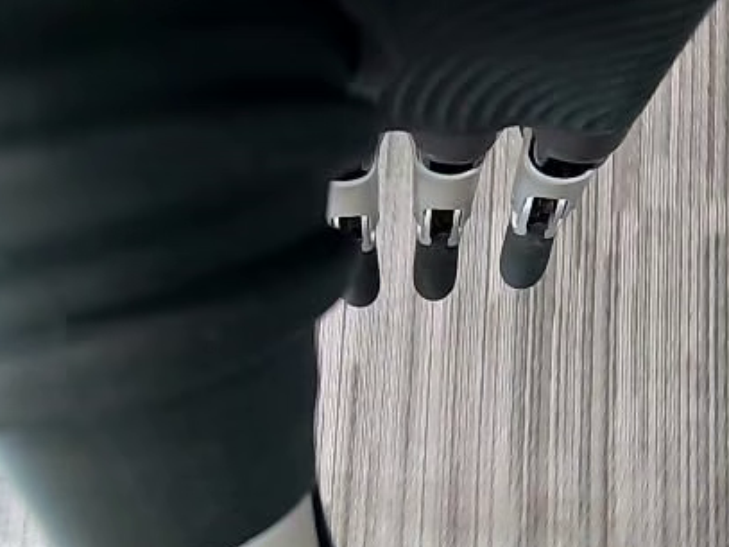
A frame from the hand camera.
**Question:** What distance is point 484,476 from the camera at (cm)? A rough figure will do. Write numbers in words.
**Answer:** Fifty-seven centimetres

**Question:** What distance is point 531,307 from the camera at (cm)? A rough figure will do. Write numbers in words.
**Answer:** Fifty-eight centimetres

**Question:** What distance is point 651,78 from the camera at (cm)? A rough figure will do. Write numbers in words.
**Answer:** Nine centimetres

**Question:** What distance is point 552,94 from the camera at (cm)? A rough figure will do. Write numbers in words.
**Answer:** Eight centimetres

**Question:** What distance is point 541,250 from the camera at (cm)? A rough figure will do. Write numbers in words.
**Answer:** Seventeen centimetres

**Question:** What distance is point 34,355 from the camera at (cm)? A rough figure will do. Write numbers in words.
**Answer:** Five centimetres

